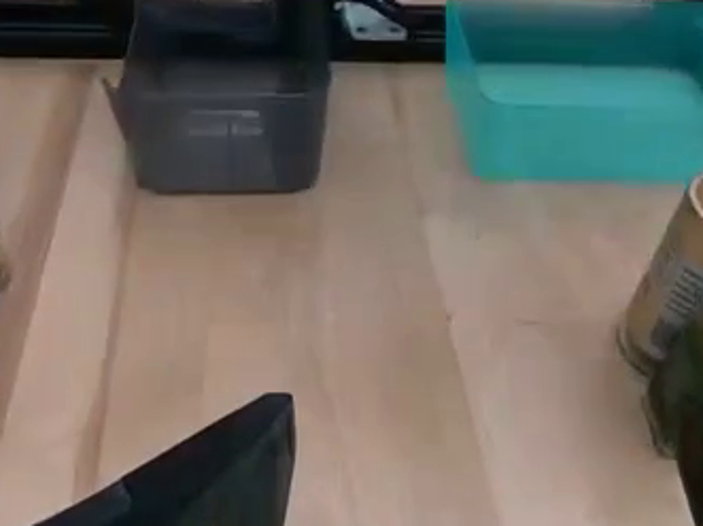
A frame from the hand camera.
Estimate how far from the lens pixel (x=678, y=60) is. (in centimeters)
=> 63.4 cm
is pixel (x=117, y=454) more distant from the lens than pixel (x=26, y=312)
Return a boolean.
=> False
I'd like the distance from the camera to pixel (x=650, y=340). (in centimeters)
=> 36.8 cm
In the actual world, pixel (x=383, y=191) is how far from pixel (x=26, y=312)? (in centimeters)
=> 23.8 cm
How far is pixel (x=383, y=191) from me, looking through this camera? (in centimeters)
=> 49.3 cm
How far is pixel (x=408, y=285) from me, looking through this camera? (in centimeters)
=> 42.9 cm
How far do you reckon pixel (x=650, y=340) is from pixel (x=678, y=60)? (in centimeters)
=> 38.2 cm
